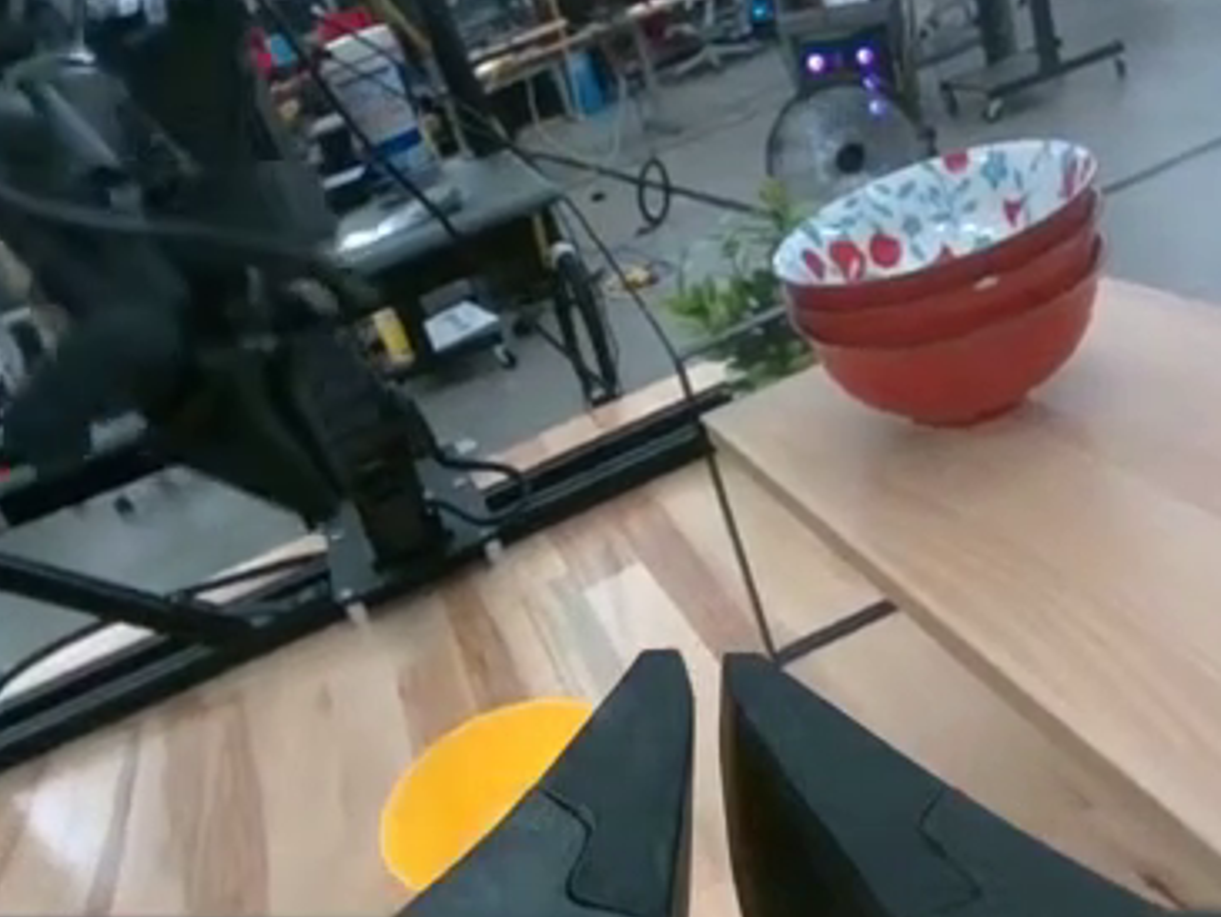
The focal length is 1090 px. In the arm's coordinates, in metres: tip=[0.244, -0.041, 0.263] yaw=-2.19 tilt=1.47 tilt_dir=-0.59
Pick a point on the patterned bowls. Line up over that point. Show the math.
Patterned bowls: at (955, 279)
Spot straight below the gripper: below the picture
Error right in the picture ≈ 0.097 m
Error up in the picture ≈ 0.269 m
Picture right, in the arm's axes = (cos(yaw), sin(yaw)) = (cos(-2.19), sin(-2.19)) = (-0.580, -0.814)
Picture up, in the arm's axes = (-sin(yaw), cos(yaw)) = (0.814, -0.580)
Move = error right · picture right + error up · picture up = 0.097 · (-0.580, -0.814) + 0.269 · (0.814, -0.580) = (0.163, -0.235) m
Goal = tip + move = (0.244, -0.041) + (0.163, -0.235) = (0.407, -0.276) m
Distance to move = √(0.163² + (-0.235)²) = 0.286 m
Lined up before moving (within 0.02 m)? 0.286 ≥ 0.02, so no
